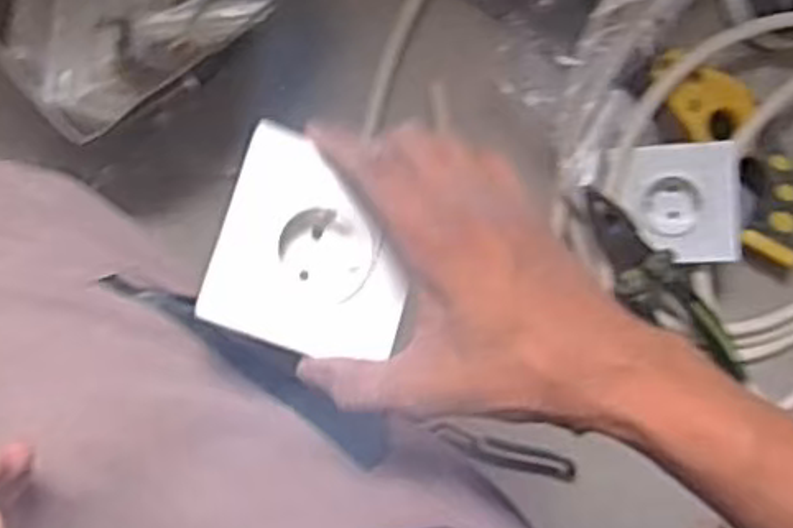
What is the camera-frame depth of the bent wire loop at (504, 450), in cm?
77.7
